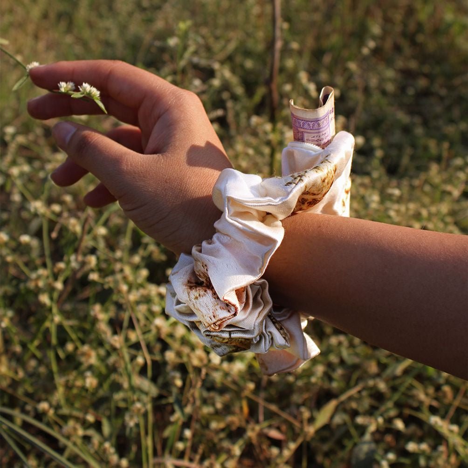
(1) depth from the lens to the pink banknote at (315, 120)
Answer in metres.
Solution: 0.470m
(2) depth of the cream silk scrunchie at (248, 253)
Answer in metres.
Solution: 0.442m
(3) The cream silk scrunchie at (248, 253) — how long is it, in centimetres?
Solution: 13.1cm
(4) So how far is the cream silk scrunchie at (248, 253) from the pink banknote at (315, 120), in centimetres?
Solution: 8.5cm
